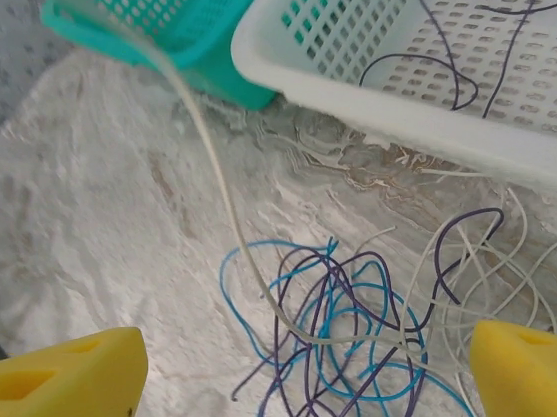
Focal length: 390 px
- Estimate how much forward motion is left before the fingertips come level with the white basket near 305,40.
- 20.1 centimeters
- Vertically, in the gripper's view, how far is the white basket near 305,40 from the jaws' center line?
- up: 5.5 centimeters
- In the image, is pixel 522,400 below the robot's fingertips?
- yes
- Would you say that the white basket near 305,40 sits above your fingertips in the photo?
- yes
